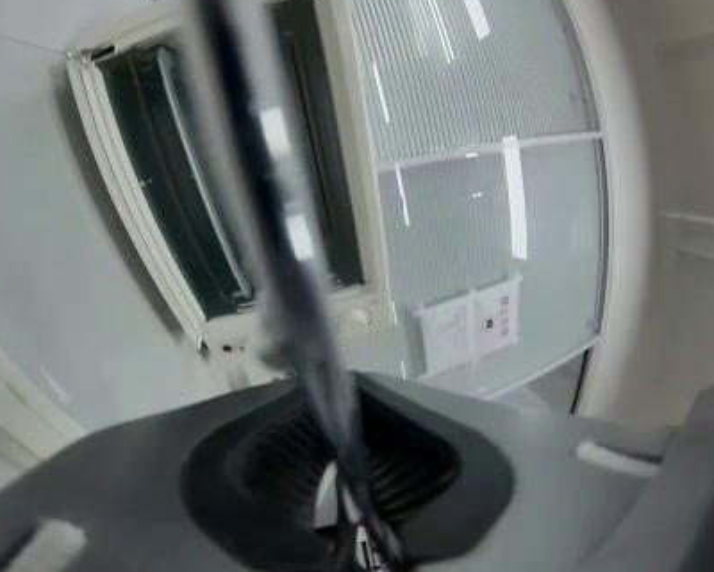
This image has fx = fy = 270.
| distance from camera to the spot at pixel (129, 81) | 6.7 inches |
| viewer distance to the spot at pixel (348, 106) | 7.8 inches |
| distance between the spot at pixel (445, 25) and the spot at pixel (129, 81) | 40.2 inches |
